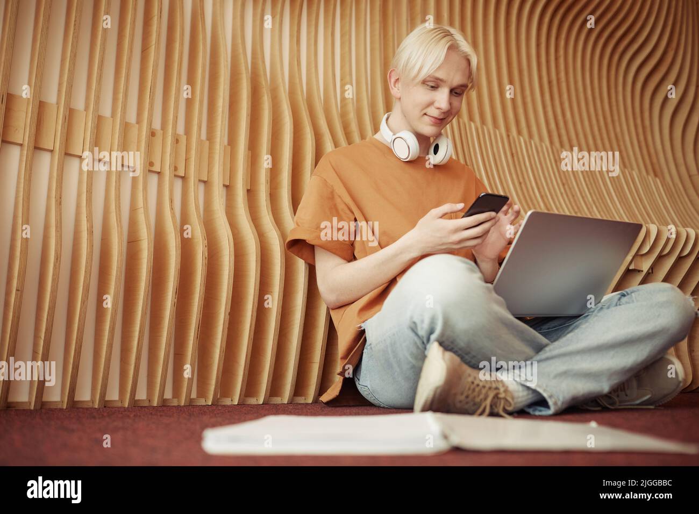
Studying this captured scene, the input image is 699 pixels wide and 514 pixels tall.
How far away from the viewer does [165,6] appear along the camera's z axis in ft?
6.29

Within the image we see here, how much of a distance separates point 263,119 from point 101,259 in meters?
0.72

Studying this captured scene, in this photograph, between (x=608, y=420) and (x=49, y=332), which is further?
(x=49, y=332)

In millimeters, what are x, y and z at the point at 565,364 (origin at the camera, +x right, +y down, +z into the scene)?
(451, 224, 1272)

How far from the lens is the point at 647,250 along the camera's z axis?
2496 mm

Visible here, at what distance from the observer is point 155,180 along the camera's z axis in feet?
5.93

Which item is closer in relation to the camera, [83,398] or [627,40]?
[83,398]

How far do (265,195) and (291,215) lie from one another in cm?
11

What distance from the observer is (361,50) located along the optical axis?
8.06 ft

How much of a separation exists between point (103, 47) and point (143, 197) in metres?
0.43

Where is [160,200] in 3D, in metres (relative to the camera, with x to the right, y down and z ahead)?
(-0.56, -0.17, 1.79)

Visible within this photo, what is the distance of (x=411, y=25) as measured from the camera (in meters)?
2.78

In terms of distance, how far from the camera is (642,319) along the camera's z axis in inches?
52.4

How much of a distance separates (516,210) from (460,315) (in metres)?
0.44

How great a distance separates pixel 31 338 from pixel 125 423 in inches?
21.7

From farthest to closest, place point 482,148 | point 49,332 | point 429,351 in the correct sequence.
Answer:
point 482,148 > point 49,332 > point 429,351

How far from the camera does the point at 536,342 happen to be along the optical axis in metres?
1.32

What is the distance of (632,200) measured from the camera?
10.6ft

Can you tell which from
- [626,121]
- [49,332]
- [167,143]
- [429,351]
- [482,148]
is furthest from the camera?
[626,121]

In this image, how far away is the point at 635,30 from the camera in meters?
3.72

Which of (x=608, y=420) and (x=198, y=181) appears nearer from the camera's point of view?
(x=608, y=420)

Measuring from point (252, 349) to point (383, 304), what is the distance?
62 centimetres

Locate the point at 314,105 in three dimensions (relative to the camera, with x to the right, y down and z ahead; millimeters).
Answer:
(-127, -552, 2225)
